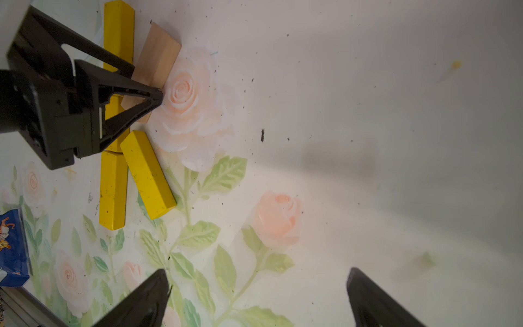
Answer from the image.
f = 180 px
How long is a straight line from the fingertips to the shorter yellow block at (137, 149)?
roughly 7.4 in
How long is a straight line from the fingertips to the stem at (260, 256)?
roughly 3.2 in
